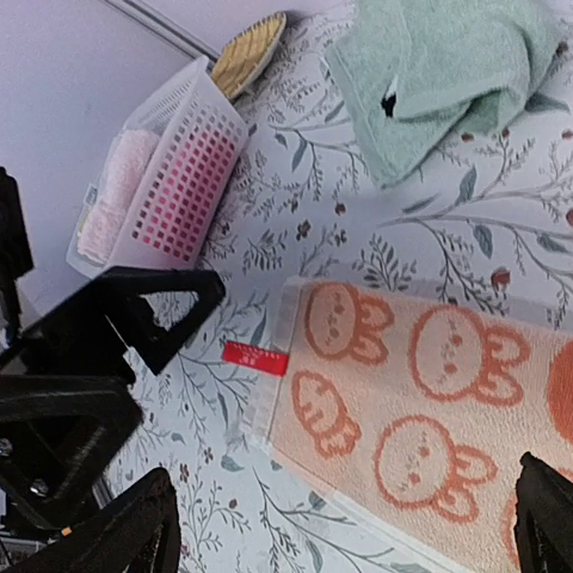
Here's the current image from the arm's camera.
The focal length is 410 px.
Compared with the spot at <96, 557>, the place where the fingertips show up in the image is higher.
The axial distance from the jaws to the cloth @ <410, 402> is 9.5 cm.
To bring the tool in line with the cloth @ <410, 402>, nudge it right.
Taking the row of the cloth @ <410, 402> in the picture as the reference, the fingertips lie below it.
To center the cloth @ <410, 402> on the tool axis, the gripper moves 3.4 cm right and 5.5 cm down.
